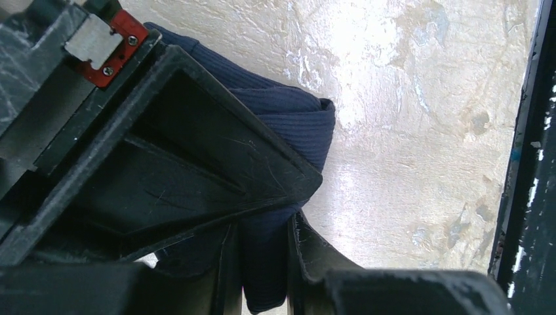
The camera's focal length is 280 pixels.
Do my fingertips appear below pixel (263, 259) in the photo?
no
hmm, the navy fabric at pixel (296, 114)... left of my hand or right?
right
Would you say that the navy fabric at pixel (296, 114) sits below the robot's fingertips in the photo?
no
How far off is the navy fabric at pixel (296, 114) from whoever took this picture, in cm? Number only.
11.3
